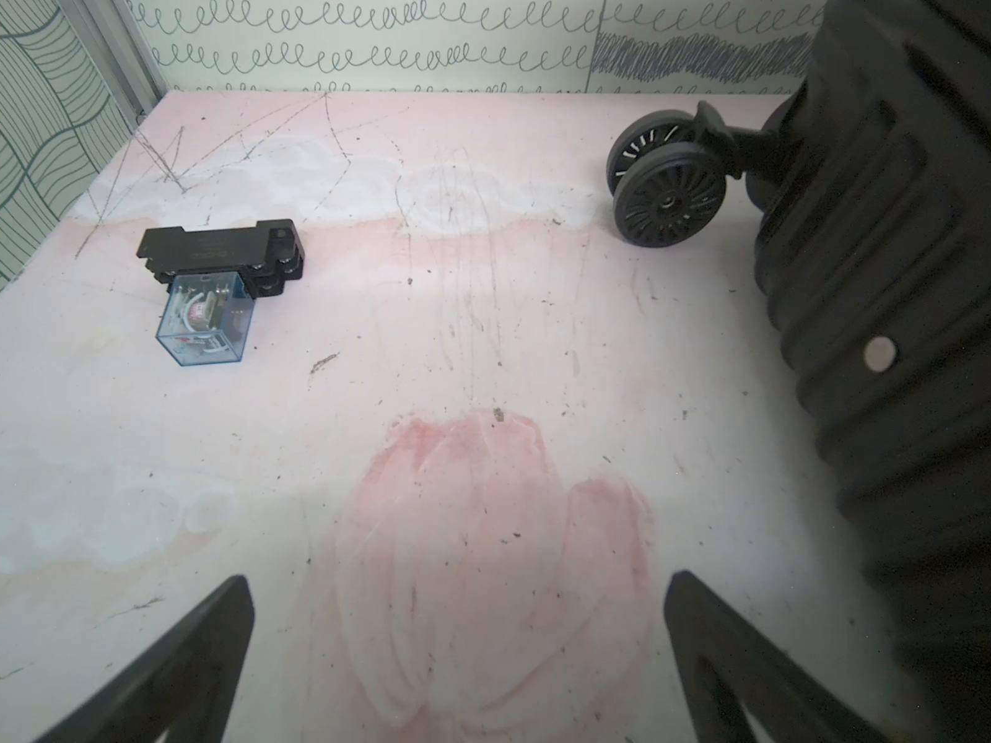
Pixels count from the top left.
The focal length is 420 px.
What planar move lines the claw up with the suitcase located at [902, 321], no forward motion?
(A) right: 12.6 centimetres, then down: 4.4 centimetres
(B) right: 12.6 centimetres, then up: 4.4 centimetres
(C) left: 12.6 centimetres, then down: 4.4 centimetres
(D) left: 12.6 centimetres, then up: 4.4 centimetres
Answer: (B) right: 12.6 centimetres, then up: 4.4 centimetres
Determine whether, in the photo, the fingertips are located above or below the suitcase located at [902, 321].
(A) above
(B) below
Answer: (B) below
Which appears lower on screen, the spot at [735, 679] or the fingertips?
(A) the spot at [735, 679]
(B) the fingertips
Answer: (A) the spot at [735, 679]
